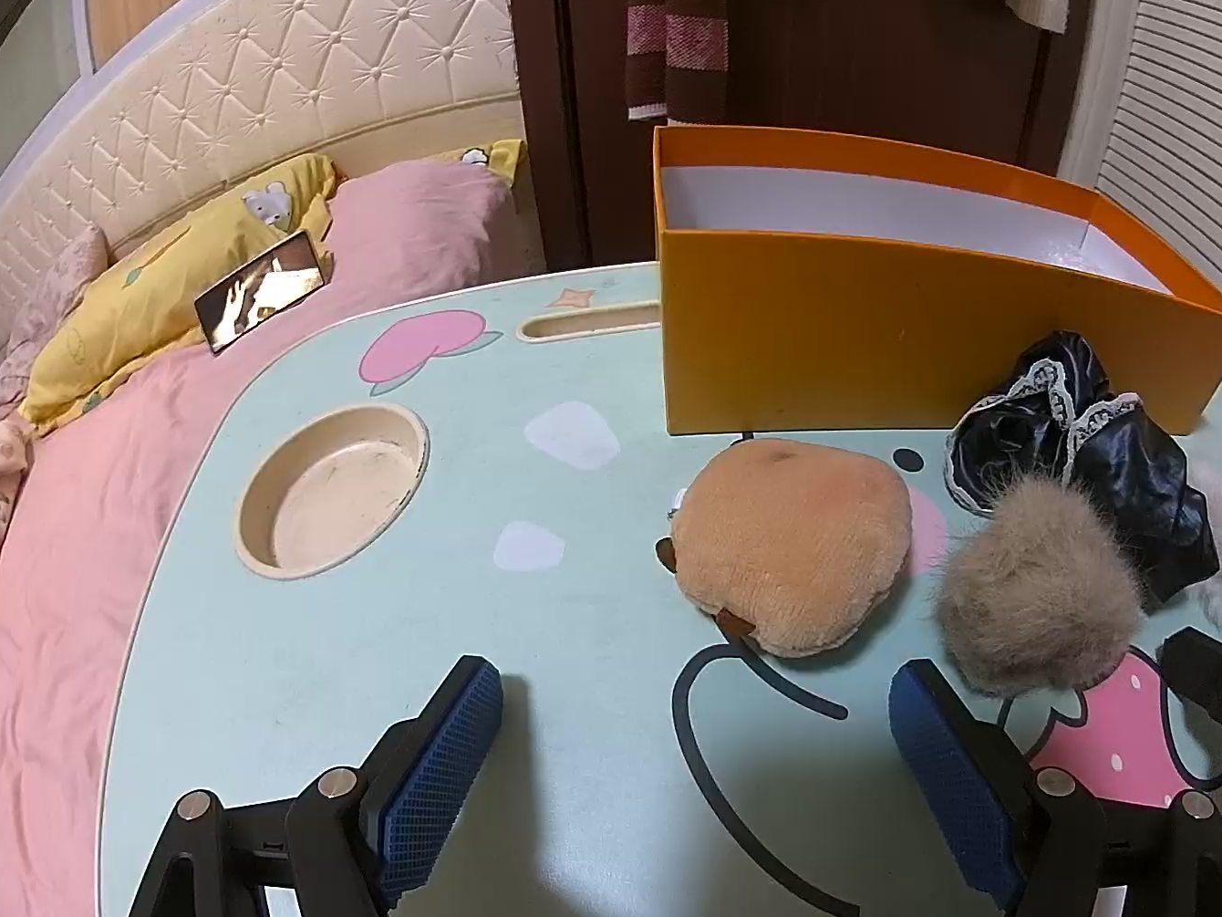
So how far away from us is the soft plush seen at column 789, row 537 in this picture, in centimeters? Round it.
11 cm
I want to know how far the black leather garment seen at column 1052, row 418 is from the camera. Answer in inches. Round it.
5 in
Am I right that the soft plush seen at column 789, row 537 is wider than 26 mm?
Yes
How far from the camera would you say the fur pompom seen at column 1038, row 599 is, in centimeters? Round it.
9 cm
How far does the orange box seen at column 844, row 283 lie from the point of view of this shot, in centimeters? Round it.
13 cm
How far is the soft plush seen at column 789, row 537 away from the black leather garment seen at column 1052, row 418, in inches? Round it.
3 in
